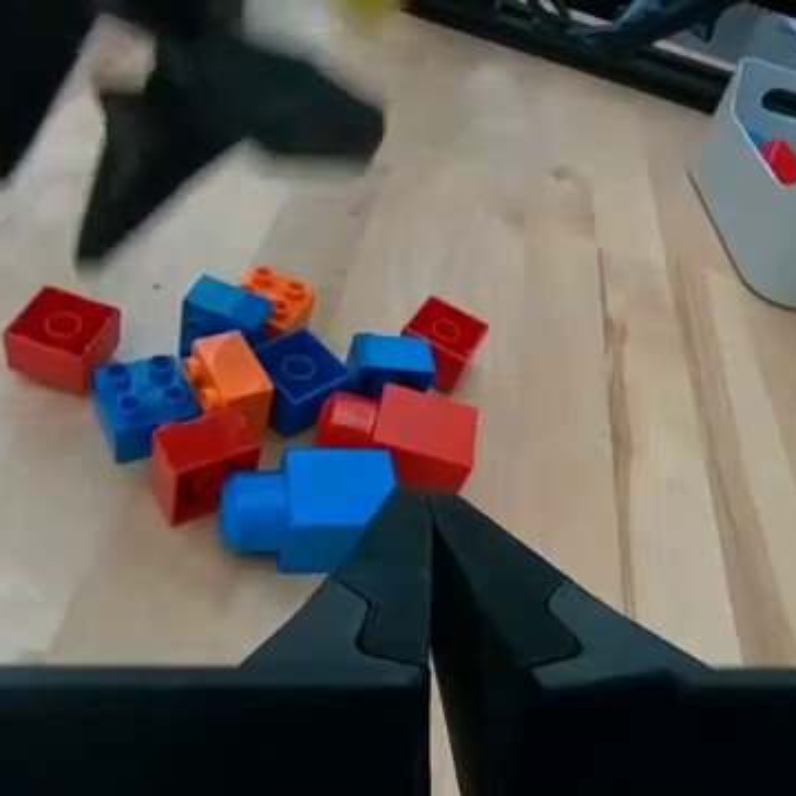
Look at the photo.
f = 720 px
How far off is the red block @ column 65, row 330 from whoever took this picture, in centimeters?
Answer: 27.5cm
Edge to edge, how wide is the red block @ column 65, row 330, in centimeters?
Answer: 3.6cm
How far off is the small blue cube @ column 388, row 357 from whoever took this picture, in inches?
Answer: 11.2in
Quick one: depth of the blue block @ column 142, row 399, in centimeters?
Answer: 25.6cm
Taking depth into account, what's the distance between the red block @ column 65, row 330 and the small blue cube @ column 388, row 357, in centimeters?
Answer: 12.5cm
